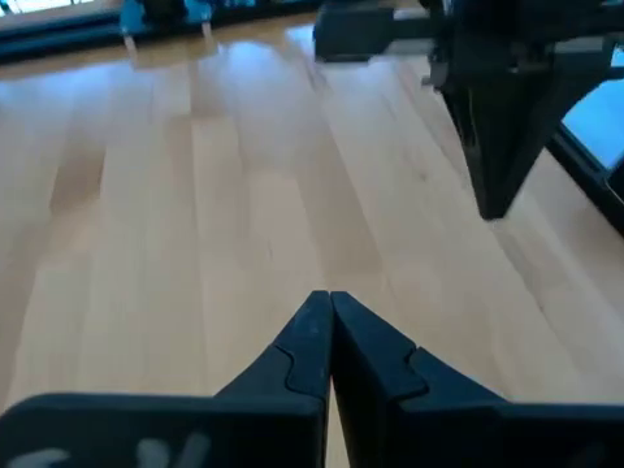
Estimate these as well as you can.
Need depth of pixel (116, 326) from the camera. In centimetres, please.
The distance from the camera to pixel (116, 326) is 30.1 centimetres.

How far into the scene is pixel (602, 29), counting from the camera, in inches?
Measured from the camera, pixel (602, 29) is 7.2 inches away.

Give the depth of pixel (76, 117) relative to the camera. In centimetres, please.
Relative to the camera, pixel (76, 117) sits at a depth of 46.5 centimetres.

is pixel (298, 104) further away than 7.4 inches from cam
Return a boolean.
true

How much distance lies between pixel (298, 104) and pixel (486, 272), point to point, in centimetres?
The direct distance between pixel (298, 104) and pixel (486, 272) works out to 26.4 centimetres.

